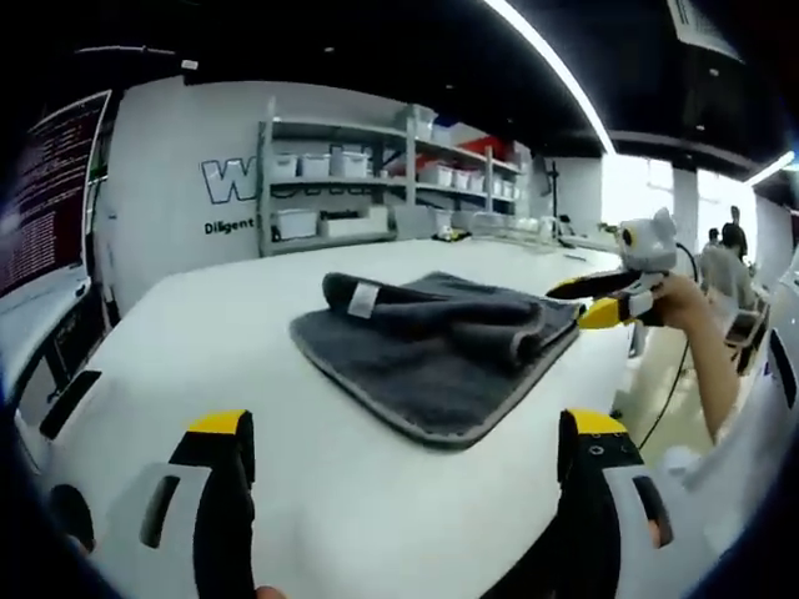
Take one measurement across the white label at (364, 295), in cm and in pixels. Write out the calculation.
Real span ~ 4.8 cm
Opposite edges: (358, 316), (369, 284)
Span in pixels = sqrt((369 - 358)**2 + (316 - 284)**2) = 34 px
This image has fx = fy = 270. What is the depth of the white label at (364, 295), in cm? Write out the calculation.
Depth = focal length * real span / span in pixels = 270 * 4.8 / 34 = 38.1 cm
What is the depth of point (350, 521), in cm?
11.0
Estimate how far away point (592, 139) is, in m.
3.792
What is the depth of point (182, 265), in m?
1.917
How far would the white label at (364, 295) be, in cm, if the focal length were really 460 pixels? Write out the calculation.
Depth = focal length * real span / span in pixels = 460 * 4.8 / 34 = 64.9 cm
